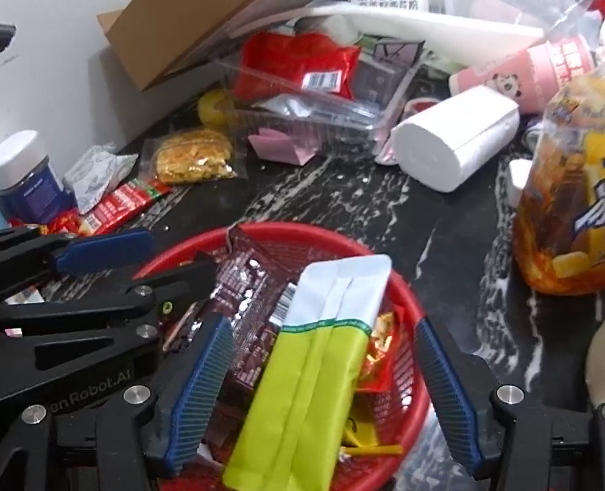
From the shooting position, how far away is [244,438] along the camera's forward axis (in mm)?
153

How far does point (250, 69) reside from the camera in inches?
13.60

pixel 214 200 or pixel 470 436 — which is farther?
pixel 214 200

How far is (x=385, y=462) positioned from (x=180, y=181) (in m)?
0.326

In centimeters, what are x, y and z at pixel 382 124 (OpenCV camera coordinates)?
(7.5, -11.3, 33.4)

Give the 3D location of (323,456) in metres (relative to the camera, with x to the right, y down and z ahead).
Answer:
(0.007, 0.083, 0.131)

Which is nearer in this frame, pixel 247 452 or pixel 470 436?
pixel 470 436

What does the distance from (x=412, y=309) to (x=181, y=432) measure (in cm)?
13.8

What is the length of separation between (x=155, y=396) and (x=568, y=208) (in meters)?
0.224

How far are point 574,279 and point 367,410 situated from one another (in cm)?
17.1

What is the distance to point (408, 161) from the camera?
1.111 feet

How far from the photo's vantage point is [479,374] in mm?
80

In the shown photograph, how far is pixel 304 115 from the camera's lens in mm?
373

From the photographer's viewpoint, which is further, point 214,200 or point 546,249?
point 214,200

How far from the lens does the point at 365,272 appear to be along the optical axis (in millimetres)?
182

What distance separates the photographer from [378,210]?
321 millimetres

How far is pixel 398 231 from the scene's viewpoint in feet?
0.987
